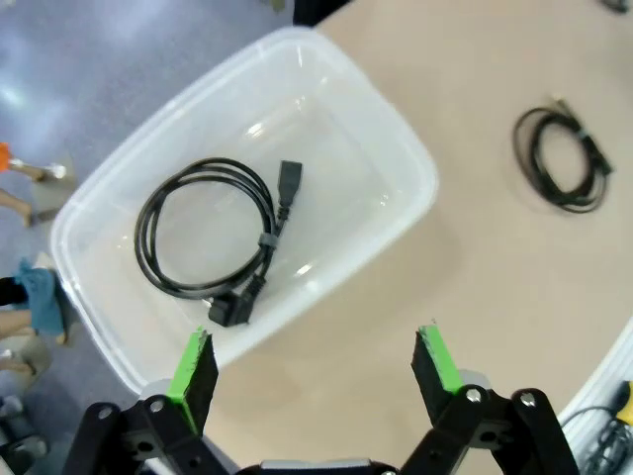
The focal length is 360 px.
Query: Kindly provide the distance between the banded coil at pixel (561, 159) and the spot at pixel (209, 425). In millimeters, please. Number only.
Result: 558
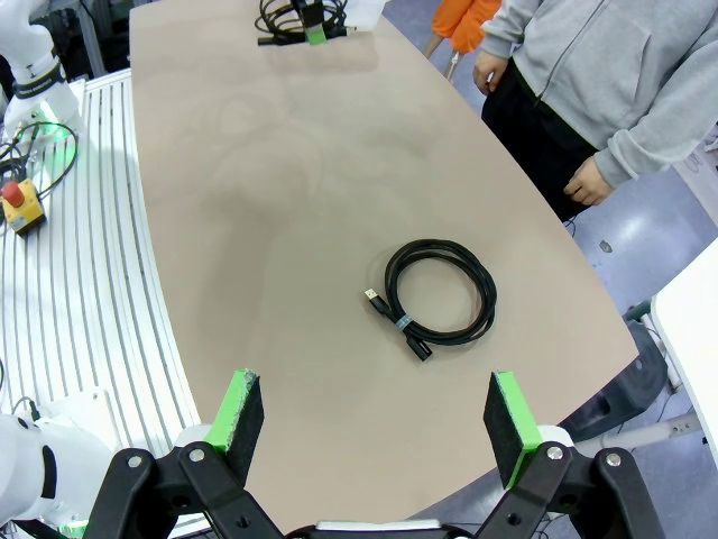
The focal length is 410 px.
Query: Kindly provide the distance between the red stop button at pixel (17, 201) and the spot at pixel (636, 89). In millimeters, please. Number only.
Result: 1188
